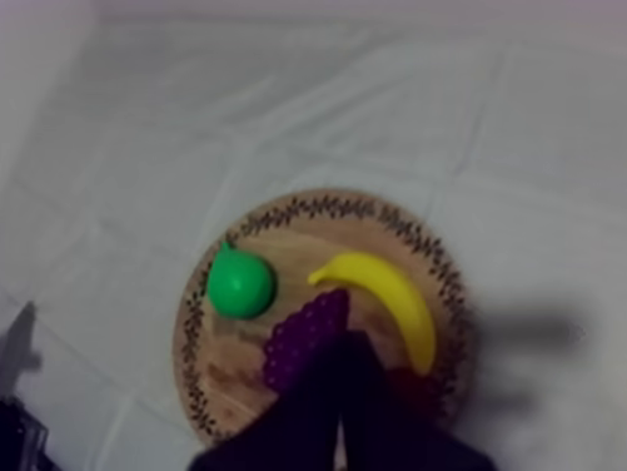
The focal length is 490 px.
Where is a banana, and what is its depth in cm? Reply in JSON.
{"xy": [358, 268], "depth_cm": 43.6}
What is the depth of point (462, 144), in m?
0.489
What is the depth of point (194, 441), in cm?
45.1
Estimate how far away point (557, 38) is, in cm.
48.3
